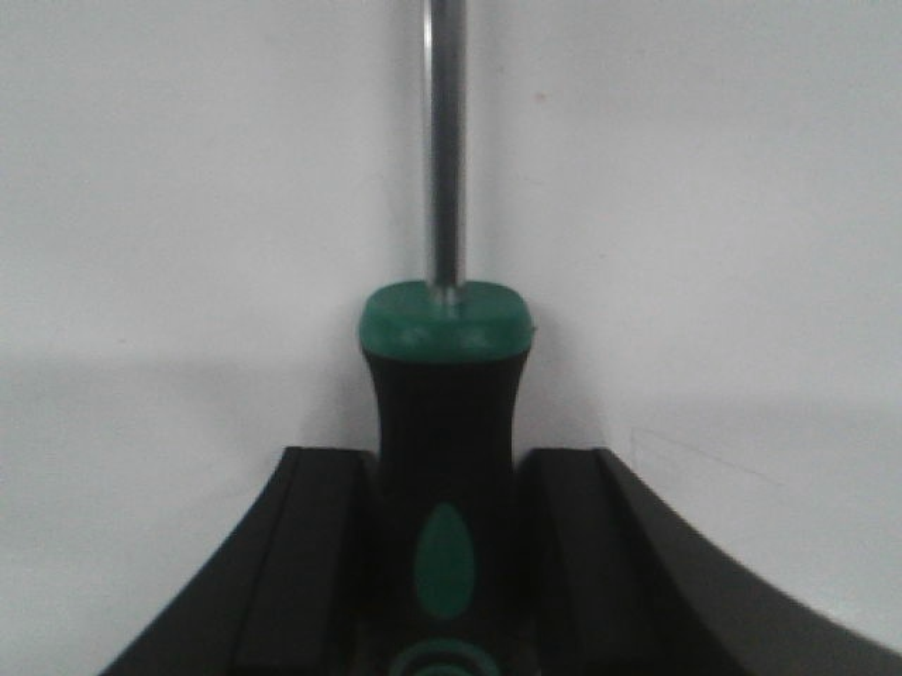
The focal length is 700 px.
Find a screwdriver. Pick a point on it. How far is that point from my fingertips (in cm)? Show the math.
Where the fingertips would meet: pixel (449, 487), depth: about 12.0 cm
Screwdriver: pixel (446, 338), depth: about 9.1 cm
Forward = object depth - fingertip depth = 9.1 - 12.0 = -2.9 cm
Right of the fingertips: about -0.1 cm
Down from the fingertips: about -2.7 cm
Distance = sqrt(forward^2 + right^2 + down^2) = sqrt((-2.9)^2 + (-0.1)^2 + (-2.7)^2) = 4.0 cm
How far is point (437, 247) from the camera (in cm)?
9.9
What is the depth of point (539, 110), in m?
0.105
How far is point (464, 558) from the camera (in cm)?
10.3
